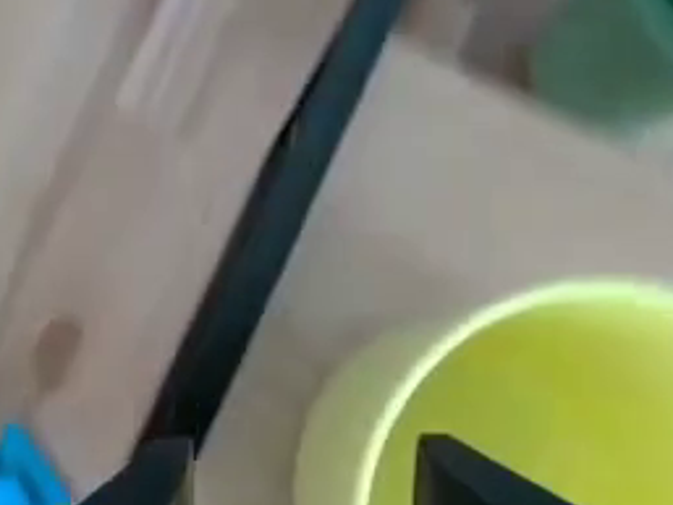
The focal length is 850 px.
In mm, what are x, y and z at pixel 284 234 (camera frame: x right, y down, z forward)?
(-13, -4, 198)

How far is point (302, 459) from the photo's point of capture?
0.702ft

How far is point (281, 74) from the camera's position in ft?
1.281

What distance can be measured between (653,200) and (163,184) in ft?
0.672

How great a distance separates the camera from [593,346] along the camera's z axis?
0.571 feet

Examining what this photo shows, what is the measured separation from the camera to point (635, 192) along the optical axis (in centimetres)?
25.4

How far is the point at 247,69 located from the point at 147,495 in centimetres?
32.6

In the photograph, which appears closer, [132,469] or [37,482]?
[132,469]

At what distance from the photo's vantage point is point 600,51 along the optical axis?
32.7 cm

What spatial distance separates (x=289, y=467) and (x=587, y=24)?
20.2 centimetres

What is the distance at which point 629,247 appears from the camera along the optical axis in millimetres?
252

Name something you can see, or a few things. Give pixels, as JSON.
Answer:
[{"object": "mug", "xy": [590, 498]}]

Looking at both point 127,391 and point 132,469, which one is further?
point 127,391

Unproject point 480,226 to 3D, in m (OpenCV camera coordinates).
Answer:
(0.039, -0.007, 0.244)

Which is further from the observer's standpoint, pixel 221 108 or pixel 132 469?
pixel 221 108

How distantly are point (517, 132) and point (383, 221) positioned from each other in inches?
1.83

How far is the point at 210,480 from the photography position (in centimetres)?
21.8

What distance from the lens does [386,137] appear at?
0.242 meters
